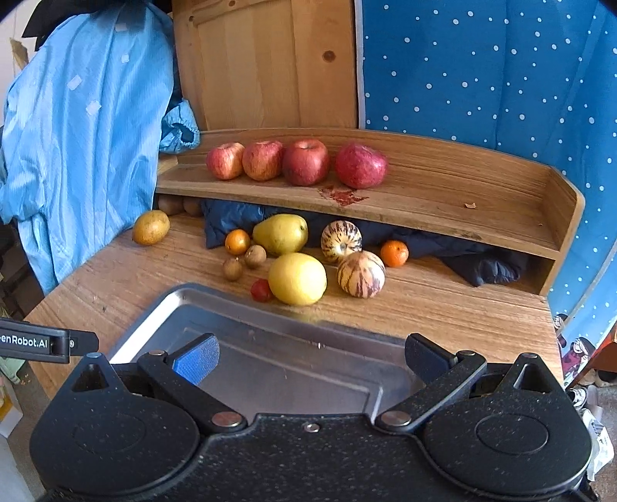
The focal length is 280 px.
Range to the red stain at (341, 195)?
14.0 in
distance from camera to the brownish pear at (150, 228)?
15.6 in
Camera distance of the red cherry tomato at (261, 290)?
12.1 in
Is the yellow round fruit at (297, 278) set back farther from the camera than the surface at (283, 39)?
No
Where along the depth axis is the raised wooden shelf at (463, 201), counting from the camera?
12.9 in
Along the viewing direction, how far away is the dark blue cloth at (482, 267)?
11.7 in
